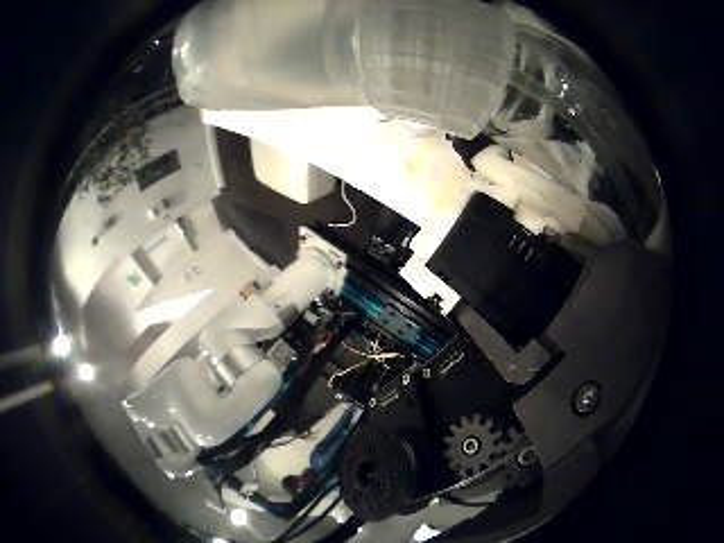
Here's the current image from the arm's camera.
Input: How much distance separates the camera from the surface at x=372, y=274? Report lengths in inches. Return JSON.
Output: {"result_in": 13}
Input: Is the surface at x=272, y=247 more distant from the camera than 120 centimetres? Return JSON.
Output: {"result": true}
